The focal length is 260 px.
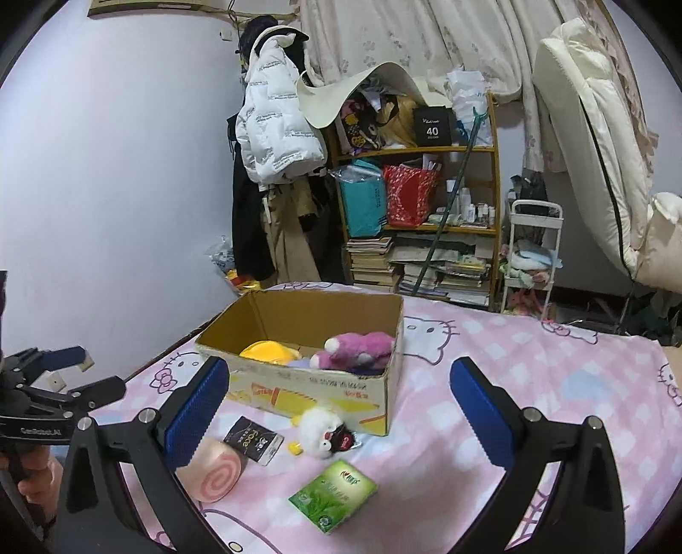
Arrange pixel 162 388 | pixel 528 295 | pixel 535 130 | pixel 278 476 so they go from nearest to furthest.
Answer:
pixel 278 476, pixel 162 388, pixel 535 130, pixel 528 295

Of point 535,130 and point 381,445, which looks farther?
point 535,130

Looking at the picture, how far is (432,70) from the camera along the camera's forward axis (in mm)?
903

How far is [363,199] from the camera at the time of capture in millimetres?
1033

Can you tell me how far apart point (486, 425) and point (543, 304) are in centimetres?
133.6

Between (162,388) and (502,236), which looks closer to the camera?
(162,388)

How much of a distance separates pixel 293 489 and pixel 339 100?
105.2cm

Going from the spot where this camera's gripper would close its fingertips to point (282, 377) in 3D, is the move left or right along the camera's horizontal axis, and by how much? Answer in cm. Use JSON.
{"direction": "left", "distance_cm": 6.0}

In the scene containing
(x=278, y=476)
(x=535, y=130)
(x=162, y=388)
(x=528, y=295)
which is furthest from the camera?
(x=528, y=295)

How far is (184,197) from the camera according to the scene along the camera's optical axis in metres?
1.07

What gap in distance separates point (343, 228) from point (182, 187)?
81.8 cm

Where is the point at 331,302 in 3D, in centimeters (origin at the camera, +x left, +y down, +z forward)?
(1.1, 2.7, 37.1)

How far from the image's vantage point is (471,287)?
1.06 m

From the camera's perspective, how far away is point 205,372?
3.50 inches

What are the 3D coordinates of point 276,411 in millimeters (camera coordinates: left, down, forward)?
(82, 167, 309)

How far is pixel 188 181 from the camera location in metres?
1.06

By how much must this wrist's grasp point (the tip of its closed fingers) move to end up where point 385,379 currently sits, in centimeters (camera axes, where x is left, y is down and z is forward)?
(-4.0, 4.9, 9.1)

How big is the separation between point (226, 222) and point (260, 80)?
747mm

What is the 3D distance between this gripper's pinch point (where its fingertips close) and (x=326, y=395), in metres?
0.15

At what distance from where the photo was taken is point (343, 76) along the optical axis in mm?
1031

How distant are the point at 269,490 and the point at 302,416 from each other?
0.10m

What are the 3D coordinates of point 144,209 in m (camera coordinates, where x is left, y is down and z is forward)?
(0.881, -0.330, 0.918)

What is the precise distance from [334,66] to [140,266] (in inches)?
53.22

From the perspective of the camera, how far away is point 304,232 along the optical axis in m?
1.23

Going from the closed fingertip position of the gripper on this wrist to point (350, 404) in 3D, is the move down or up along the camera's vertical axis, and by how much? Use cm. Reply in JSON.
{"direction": "down", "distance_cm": 8.7}

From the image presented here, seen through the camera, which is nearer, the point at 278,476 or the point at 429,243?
the point at 278,476

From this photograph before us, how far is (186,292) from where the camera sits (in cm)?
116.2
